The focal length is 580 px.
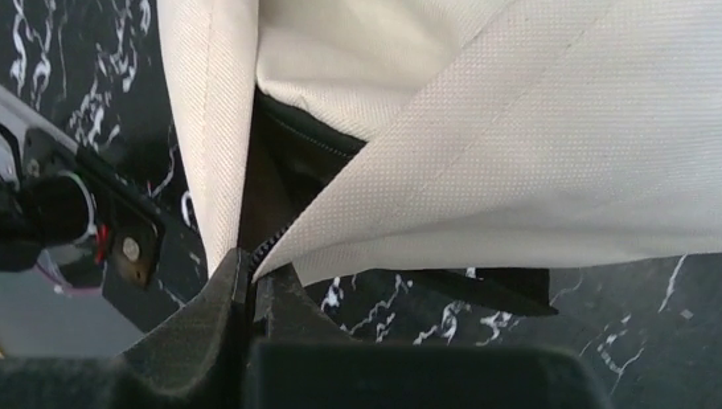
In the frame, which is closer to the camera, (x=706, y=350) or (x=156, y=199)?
(x=706, y=350)

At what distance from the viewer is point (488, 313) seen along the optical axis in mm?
339

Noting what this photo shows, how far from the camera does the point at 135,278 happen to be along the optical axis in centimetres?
48.6

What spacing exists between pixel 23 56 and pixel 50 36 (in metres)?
0.053

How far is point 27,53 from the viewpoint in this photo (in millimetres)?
505

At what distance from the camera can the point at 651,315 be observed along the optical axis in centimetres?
29.9

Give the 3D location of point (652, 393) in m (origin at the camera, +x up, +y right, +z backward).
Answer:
(-0.094, 0.143, -0.306)

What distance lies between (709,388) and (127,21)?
1.439 ft

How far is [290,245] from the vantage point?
132 millimetres

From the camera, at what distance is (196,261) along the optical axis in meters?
0.449

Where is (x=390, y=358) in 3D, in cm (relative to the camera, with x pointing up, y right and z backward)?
(-0.9, 0.2, -3.4)

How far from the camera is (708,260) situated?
11.10 inches

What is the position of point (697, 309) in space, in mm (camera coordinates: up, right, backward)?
(-49, 155, -288)

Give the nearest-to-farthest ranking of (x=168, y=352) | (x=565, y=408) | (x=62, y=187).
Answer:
(x=565, y=408) → (x=168, y=352) → (x=62, y=187)

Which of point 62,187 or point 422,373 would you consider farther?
point 62,187

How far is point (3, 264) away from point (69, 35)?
205 mm

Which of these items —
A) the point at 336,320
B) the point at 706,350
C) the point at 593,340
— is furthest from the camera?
the point at 336,320

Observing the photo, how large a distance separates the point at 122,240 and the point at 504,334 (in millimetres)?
328

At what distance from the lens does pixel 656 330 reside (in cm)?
29.9

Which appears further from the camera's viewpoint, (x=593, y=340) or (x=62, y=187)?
(x=62, y=187)

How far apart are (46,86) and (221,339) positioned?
1.687 ft

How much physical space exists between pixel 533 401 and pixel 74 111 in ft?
1.754

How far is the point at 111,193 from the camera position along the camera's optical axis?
477 millimetres
